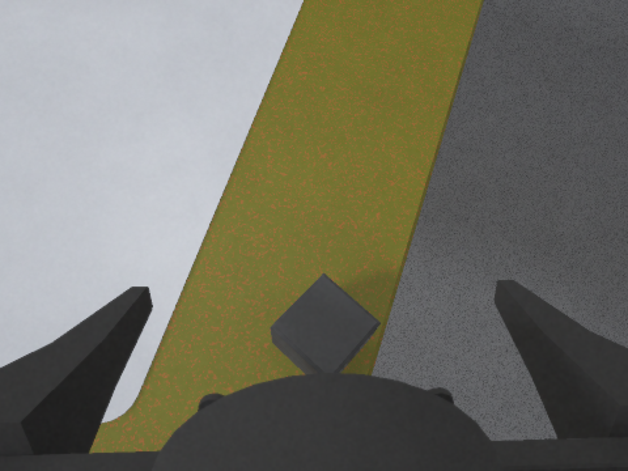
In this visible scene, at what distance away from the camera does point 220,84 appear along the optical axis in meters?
0.251

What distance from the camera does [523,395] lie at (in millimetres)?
931

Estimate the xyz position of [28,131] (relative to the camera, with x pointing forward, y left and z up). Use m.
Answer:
(0.231, 0.140, 0.051)

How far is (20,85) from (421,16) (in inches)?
9.22

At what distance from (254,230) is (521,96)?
52.20 inches

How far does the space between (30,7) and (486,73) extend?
131.1cm

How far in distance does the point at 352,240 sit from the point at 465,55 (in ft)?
0.486

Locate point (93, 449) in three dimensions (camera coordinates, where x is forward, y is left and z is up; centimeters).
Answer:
(17.3, 8.2, -8.0)

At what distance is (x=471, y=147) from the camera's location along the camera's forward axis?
1208 millimetres

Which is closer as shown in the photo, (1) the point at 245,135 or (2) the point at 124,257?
(2) the point at 124,257

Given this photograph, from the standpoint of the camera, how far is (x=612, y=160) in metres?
1.216

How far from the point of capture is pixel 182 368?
0.611 feet

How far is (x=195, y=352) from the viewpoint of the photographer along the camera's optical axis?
0.189m

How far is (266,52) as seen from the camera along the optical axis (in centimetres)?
26.3

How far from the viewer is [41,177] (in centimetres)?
22.0

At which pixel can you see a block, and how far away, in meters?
(323,329), 0.166 meters

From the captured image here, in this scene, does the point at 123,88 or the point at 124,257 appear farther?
the point at 123,88

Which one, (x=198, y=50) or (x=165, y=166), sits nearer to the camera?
(x=165, y=166)
